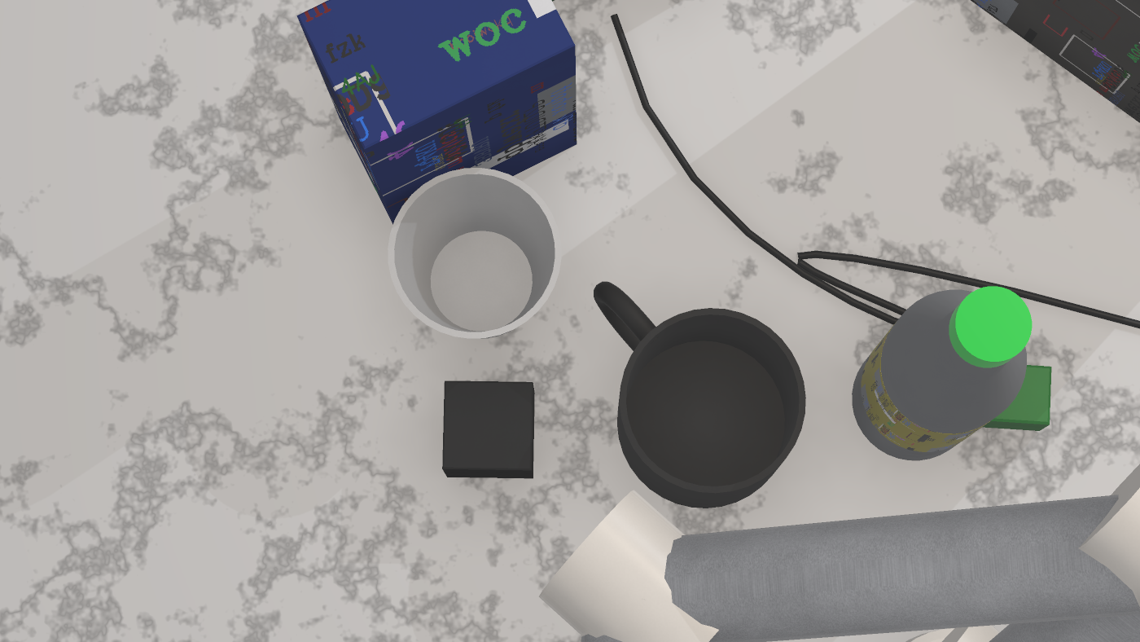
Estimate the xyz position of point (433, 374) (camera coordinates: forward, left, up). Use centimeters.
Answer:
(116.5, 6.7, -2.6)

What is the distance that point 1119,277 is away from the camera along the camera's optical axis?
117.0 cm

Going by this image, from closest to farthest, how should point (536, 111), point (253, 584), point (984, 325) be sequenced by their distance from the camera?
point (984, 325)
point (536, 111)
point (253, 584)

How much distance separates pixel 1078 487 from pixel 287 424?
0.385 meters

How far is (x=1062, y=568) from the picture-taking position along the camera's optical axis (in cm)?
89.4

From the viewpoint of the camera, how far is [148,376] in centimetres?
116.5

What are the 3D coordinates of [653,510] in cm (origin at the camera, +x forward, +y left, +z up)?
(98.4, -3.4, -7.8)

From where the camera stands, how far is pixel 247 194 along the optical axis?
3.870 ft

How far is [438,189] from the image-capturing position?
110.7 centimetres

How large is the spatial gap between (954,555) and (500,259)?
33.7 centimetres

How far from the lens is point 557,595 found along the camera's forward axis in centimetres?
97.1

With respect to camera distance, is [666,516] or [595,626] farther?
[666,516]

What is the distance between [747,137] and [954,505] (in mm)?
207

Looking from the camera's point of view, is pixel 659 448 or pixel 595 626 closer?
pixel 595 626

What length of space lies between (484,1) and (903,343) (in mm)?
229

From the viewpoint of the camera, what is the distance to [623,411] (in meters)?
1.078

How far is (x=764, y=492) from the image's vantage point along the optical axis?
1.154 metres
